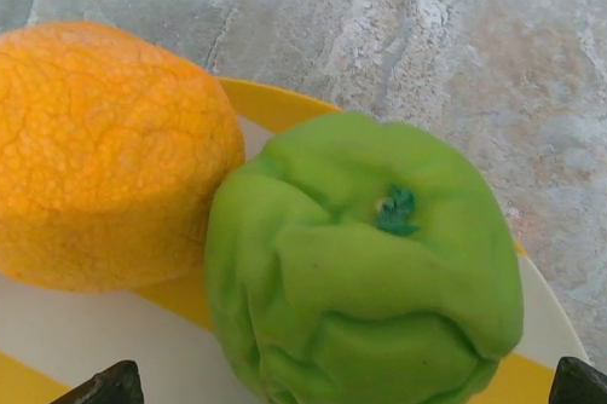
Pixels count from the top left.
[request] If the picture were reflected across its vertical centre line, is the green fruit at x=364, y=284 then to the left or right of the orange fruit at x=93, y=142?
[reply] left
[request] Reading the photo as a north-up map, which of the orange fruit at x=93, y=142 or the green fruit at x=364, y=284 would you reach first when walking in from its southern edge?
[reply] the green fruit
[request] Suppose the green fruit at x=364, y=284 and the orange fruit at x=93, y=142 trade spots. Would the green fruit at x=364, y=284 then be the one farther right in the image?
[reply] no
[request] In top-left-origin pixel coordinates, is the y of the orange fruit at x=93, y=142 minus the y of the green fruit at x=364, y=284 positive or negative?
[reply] negative
